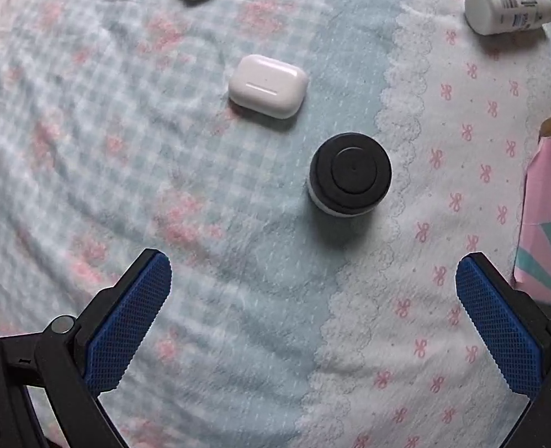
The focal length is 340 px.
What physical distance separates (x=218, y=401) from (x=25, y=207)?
0.233 metres

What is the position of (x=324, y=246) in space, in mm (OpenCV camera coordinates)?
(36, 16, 248)

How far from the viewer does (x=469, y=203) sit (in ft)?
0.804

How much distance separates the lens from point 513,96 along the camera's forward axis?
0.795ft

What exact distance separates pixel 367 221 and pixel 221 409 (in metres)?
0.187

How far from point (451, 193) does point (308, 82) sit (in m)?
0.147

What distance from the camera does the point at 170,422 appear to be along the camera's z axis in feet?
0.785

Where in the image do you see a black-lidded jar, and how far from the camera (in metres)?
(350, 174), 0.208 metres

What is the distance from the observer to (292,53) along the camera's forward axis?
0.256 metres

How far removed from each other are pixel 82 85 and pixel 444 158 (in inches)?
12.83

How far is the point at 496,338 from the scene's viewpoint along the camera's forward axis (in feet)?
0.260

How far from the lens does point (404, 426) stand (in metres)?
0.233

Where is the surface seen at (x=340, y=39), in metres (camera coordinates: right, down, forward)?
(0.054, -0.156, 0.256)

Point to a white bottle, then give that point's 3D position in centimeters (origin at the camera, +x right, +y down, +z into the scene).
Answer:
(510, 9), at (21.0, -18.4, 20.6)

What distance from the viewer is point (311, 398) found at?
0.239 m

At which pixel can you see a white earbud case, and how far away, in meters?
[268,85], 0.239 meters

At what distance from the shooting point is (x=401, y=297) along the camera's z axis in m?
0.243
